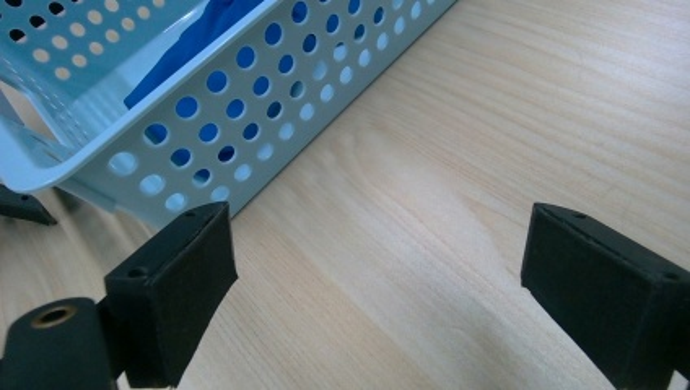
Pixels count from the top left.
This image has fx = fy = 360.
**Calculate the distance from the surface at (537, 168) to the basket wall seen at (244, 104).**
136 millimeters

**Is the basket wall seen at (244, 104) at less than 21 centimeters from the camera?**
Yes

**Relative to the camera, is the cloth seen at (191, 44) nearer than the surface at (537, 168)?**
No

